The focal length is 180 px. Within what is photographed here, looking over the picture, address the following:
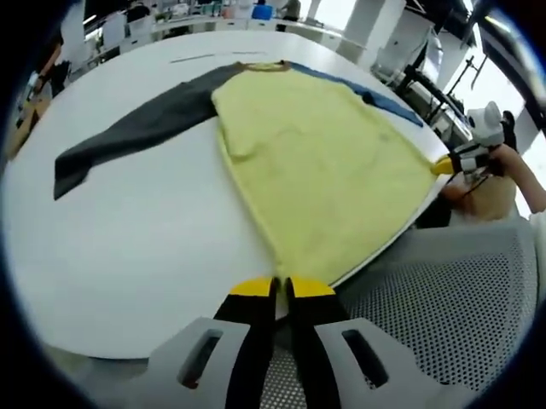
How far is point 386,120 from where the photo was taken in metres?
0.32

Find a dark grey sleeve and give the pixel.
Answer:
(128, 136)

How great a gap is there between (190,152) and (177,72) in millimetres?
290

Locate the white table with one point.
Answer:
[128, 256]

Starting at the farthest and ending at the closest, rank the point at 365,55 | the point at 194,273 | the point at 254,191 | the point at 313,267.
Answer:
the point at 365,55 → the point at 254,191 → the point at 313,267 → the point at 194,273

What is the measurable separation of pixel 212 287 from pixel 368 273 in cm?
13.7

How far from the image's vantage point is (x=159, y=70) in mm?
281

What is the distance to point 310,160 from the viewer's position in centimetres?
19.9

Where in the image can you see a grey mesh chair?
[426,315]

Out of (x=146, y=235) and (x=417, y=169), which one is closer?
(x=146, y=235)

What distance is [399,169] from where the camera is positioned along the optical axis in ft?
0.78

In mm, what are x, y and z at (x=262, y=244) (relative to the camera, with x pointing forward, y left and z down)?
(142, 15, 36)

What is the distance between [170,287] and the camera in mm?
108

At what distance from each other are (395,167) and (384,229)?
0.401ft

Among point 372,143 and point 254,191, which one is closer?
point 254,191

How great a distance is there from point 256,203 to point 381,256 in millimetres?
137

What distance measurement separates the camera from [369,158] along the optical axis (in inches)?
9.03

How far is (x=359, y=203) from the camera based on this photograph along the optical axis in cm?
18.4

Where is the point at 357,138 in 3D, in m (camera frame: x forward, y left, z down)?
(0.247, -0.116, -0.095)

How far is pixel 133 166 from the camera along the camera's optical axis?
149 millimetres
